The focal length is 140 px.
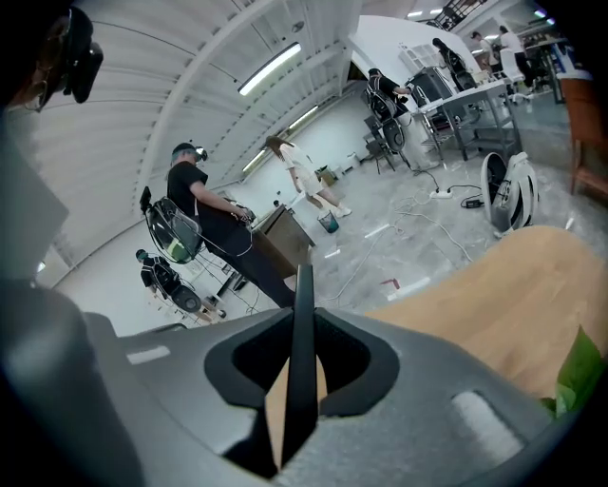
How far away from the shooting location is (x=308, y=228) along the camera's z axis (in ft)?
9.188

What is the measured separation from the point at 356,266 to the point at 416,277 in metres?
0.510

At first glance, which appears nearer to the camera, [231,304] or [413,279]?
[413,279]

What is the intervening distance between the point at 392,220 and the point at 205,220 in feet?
5.260

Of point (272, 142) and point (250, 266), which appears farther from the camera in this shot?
point (272, 142)

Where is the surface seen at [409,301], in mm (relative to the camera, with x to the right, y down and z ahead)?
(275, 167, 307)

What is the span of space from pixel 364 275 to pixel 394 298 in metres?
0.330

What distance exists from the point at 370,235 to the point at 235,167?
492.4 cm

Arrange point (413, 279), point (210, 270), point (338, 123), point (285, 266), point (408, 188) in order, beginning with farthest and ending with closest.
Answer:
1. point (338, 123)
2. point (210, 270)
3. point (408, 188)
4. point (285, 266)
5. point (413, 279)

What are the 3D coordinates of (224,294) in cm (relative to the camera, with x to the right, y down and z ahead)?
(-183.5, 131.1, 290.2)

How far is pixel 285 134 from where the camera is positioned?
430.4cm

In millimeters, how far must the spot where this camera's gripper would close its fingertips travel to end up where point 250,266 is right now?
897

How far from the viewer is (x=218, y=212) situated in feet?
2.672

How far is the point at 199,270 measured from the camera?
2771 mm

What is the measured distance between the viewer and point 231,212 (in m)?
0.856

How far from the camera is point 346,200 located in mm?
2745

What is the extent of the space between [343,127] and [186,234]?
17.455 ft

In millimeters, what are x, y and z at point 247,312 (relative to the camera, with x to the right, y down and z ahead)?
(-766, 1006, 1710)

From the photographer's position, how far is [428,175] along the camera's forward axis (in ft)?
4.675

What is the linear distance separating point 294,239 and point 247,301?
1.262 meters

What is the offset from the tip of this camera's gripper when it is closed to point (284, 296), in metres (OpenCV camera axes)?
(-0.149, 0.403, 0.944)

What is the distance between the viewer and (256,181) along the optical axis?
4824mm

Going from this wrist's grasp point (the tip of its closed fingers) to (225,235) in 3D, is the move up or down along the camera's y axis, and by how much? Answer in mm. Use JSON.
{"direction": "up", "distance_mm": 64}

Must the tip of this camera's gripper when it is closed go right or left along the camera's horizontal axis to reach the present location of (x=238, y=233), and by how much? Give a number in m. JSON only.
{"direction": "left", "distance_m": 0.419}

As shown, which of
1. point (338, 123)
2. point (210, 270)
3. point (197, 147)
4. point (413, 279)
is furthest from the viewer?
point (338, 123)

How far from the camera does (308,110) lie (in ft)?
12.013

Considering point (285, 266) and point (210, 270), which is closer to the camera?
point (285, 266)
